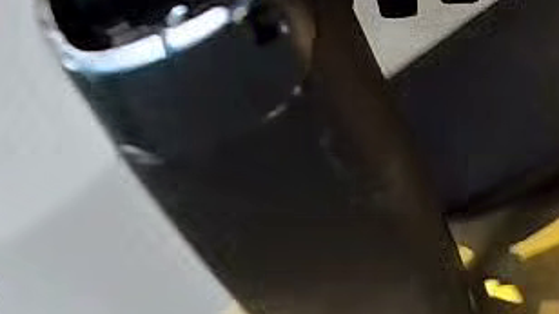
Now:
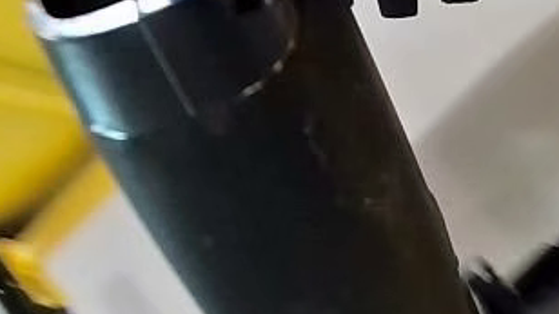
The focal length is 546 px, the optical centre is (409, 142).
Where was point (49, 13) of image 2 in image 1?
on the gripper
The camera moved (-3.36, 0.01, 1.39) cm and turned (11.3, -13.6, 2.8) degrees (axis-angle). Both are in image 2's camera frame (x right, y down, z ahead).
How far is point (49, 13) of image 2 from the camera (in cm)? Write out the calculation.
Match in image 1: it moves with the camera, so can't triangulate
Depth by eye ≈ 5.5 cm
